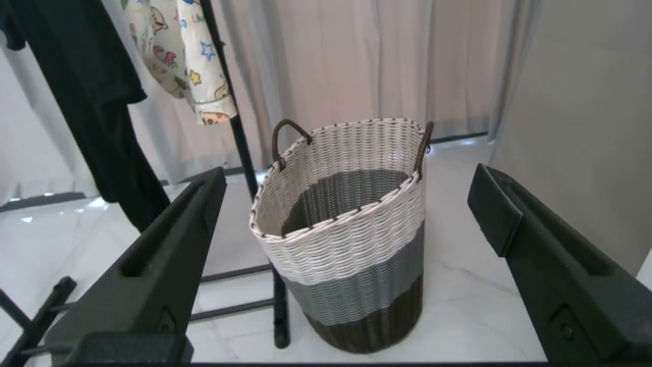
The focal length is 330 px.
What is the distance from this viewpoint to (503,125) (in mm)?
1367

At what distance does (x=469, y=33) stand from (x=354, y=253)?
4.393 feet

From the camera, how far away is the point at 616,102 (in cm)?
88.1

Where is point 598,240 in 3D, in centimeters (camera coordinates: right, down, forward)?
(80.1, 16.7, 93.8)

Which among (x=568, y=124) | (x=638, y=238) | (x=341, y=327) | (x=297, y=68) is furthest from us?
(x=297, y=68)

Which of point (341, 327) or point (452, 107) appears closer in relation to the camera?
point (341, 327)

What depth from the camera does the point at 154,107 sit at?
144.5 centimetres

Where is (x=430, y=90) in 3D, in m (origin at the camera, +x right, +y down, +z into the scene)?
(0.508, -0.435, 1.547)

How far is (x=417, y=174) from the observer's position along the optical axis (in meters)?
0.594

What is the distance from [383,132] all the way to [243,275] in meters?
0.611

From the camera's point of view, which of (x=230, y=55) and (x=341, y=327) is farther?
(x=230, y=55)

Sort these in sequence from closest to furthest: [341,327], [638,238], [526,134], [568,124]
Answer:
1. [341,327]
2. [638,238]
3. [568,124]
4. [526,134]

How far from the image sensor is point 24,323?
0.900 m

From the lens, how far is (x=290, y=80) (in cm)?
146.6

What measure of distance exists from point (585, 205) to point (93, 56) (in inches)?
50.29

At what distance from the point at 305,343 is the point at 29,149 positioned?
5.171 ft

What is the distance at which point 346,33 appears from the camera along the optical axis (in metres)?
1.396

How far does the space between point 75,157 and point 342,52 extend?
51.52 inches

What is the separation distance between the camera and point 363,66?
4.814 ft

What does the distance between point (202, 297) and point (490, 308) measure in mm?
809

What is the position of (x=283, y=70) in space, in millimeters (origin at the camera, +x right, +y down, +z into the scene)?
(-169, -486, 1432)

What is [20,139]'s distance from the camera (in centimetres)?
146.5
